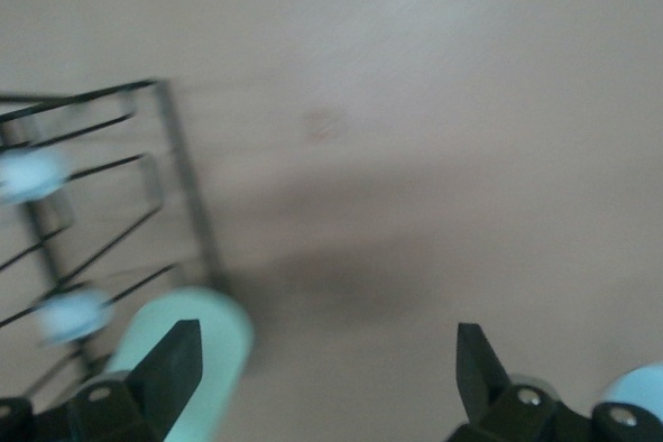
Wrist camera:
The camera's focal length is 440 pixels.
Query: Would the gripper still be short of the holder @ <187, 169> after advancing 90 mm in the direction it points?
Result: yes
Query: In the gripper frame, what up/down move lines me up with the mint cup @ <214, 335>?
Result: down: 6.0 cm
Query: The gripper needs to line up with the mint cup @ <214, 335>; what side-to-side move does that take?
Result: left: 8.5 cm
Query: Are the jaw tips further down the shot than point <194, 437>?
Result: no
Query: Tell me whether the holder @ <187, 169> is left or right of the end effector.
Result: left
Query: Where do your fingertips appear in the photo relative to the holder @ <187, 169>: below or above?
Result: below
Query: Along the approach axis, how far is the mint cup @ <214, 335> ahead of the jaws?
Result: about 11.6 cm
